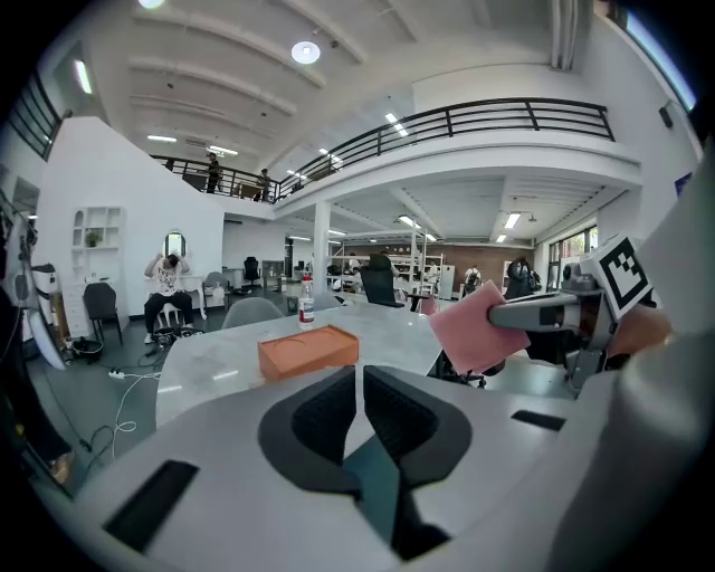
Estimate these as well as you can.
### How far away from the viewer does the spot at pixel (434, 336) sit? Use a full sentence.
The distance between the lens and the spot at pixel (434, 336) is 2.2 ft.

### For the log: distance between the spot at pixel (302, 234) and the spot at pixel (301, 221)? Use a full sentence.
The real-world distance between the spot at pixel (302, 234) and the spot at pixel (301, 221) is approximately 1.6 ft.

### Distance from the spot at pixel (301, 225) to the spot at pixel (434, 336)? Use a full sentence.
The actual distance between the spot at pixel (434, 336) and the spot at pixel (301, 225) is close to 18.4 ft.

